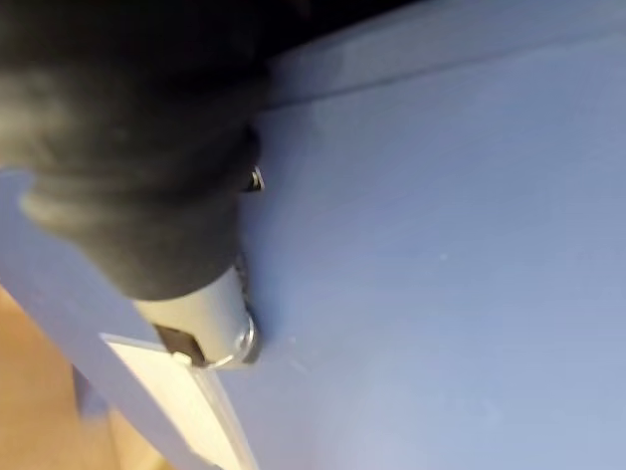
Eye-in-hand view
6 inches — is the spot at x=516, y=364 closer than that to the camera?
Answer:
yes
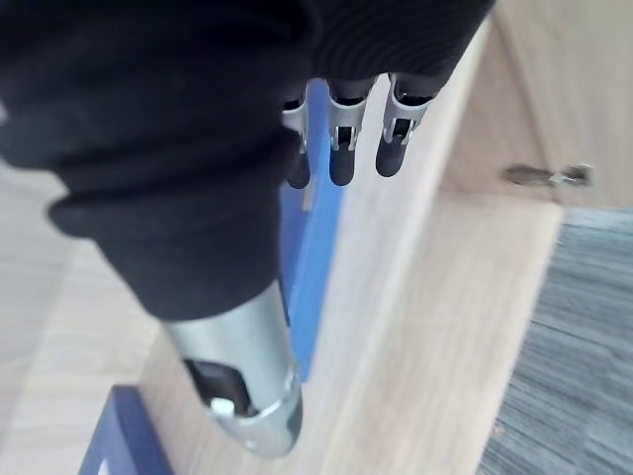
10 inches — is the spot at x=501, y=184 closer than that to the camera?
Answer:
no
